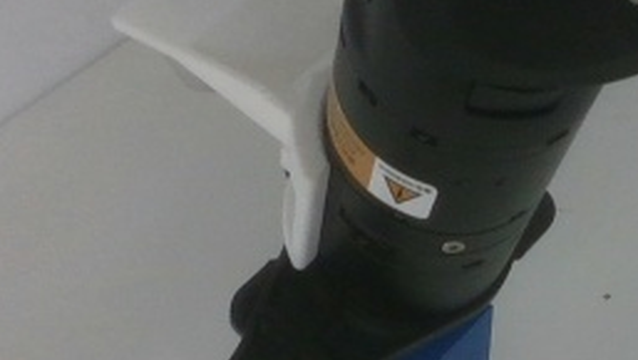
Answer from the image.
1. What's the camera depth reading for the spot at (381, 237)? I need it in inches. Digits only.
10.9
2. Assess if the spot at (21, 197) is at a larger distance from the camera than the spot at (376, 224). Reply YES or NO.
YES
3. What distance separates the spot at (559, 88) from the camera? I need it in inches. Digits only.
8.0
